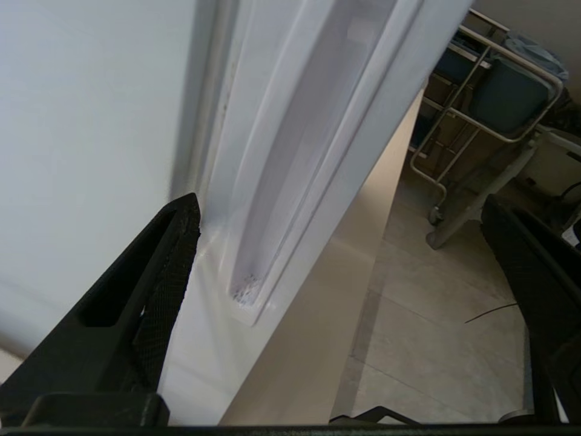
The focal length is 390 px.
Query: Compute the depth difference, pixel 483,284 minus pixel 454,370. [m]
Result: 0.34
Query: how about pixel 268,401, is it farther than 0.7 metres from the camera
(Y/N)
Result: N
Query: Find the distance between pixel 272,364 and the camera. [m]
Result: 0.34
Query: closer to camera: pixel 169,191 or pixel 410,263?
Result: pixel 169,191
Query: Measure pixel 454,370 to pixel 272,364, straight line. [m]
Result: 1.45
Query: What's the depth to pixel 454,383 (m)?
Result: 1.51
Query: Can you measure pixel 454,383 to pixel 169,191 (m)?
Result: 1.67
